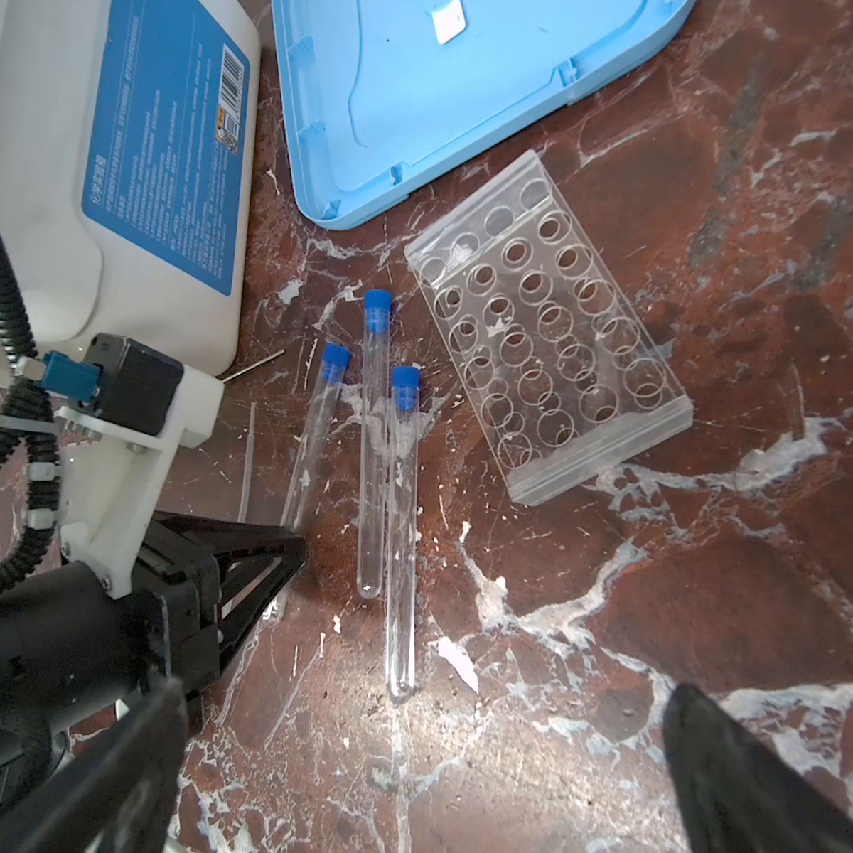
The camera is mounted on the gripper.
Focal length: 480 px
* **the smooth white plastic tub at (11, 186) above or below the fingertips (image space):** above
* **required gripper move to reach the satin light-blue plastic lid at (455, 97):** right 26 mm; up 124 mm; forward 277 mm
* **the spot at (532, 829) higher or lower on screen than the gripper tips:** lower
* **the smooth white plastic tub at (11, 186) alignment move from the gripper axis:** left 178 mm; up 82 mm
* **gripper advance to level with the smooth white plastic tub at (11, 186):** 177 mm
